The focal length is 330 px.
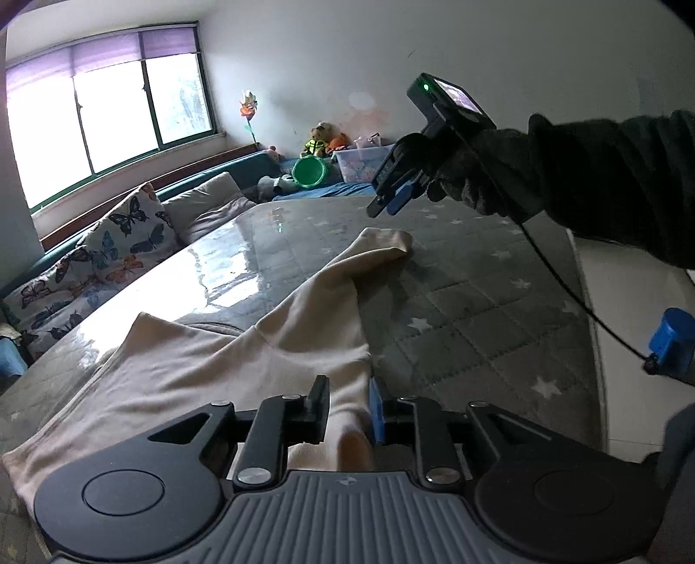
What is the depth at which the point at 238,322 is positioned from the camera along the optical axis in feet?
1.120

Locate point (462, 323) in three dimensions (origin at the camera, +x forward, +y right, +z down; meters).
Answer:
(0.278, 0.101, 0.016)

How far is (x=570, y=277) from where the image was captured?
30.6 cm

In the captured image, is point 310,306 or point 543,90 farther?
point 543,90

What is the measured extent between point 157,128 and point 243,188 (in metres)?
1.212

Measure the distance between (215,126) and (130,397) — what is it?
338.6 cm

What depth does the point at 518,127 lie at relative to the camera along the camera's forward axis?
1625 mm

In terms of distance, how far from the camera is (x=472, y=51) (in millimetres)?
1438

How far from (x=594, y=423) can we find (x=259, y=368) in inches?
10.44

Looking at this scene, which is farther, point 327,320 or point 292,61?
point 292,61

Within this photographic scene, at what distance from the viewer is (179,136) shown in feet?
8.164

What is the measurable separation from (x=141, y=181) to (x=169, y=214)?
90.3 cm

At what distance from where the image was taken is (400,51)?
1655 millimetres

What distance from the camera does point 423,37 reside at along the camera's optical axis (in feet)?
4.997

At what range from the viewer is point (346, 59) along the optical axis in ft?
6.076

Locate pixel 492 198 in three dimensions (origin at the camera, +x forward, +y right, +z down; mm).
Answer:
(284, 140, -106)

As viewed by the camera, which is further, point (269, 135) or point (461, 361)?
point (269, 135)

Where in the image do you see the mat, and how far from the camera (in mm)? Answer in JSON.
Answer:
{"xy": [478, 304], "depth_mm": 298}
